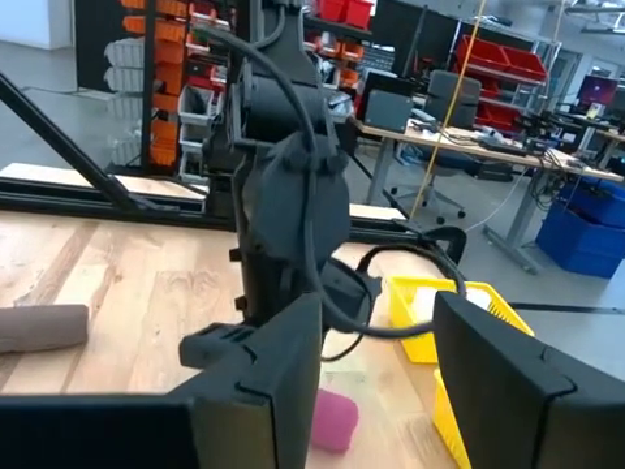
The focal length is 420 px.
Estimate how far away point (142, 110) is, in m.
2.40
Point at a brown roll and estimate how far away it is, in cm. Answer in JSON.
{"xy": [27, 327], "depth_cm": 37.4}
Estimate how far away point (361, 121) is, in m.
2.24
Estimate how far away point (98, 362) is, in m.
0.40
